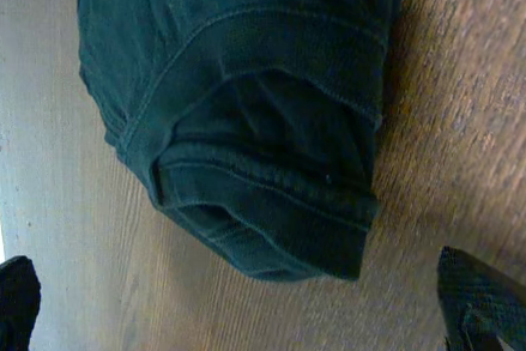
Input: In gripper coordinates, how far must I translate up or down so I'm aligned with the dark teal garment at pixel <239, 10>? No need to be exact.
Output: Up: 0.06 m.
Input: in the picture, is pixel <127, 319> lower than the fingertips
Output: Yes.
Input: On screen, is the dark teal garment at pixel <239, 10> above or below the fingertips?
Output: Above.
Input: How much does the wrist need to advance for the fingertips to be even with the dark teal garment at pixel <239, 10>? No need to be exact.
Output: About 0.04 m.
